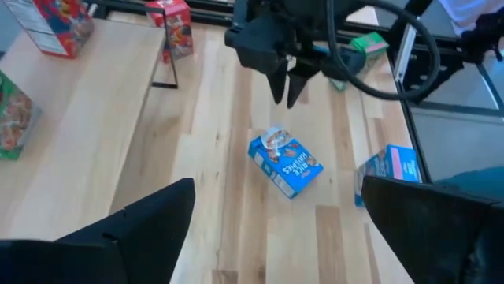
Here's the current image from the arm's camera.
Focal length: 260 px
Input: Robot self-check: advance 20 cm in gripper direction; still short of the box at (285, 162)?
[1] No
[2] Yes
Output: 2
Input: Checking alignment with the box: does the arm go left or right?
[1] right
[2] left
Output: 1
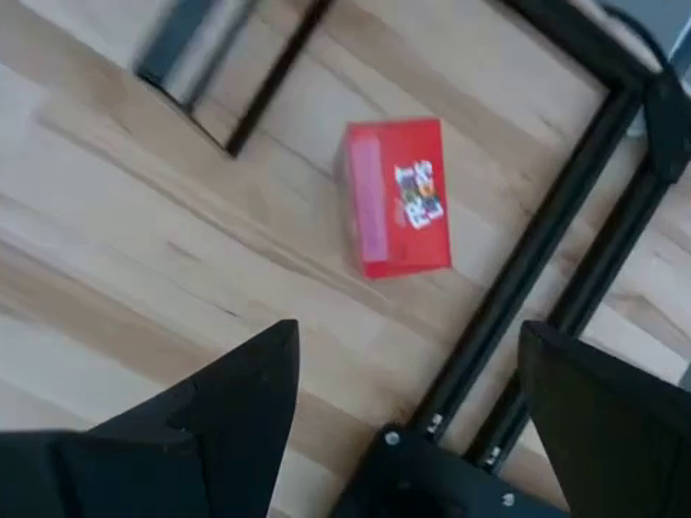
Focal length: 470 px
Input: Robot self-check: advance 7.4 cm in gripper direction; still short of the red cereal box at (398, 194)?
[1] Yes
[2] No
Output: 1
